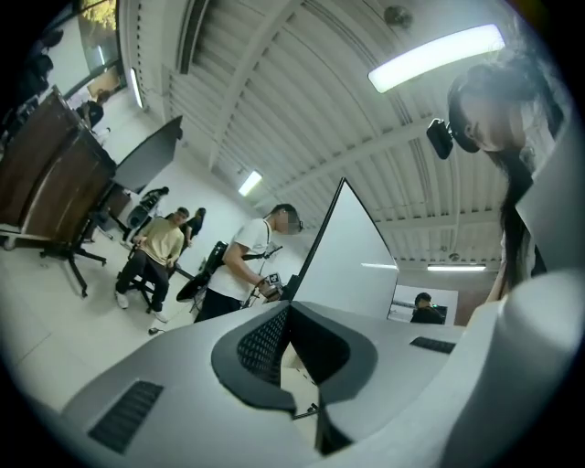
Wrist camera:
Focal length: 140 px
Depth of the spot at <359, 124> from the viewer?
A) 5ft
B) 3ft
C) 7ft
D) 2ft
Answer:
A) 5ft
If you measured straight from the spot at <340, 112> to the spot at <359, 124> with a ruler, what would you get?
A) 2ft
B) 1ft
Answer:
B) 1ft
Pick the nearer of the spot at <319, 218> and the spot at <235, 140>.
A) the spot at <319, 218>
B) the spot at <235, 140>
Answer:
B) the spot at <235, 140>
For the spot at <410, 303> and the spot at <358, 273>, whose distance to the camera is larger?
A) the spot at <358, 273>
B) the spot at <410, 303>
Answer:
B) the spot at <410, 303>
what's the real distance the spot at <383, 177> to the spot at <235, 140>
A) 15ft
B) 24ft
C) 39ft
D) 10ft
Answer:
D) 10ft
